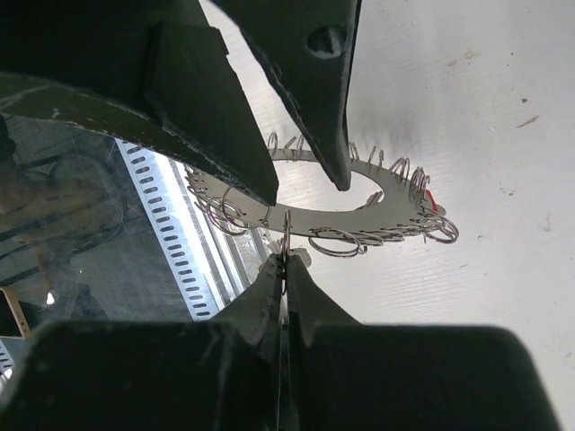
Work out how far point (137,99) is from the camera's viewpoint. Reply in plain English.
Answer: 2.9 inches or so.
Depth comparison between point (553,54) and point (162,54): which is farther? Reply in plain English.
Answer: My answer is point (553,54).
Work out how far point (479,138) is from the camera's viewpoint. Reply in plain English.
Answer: About 10.8 inches.
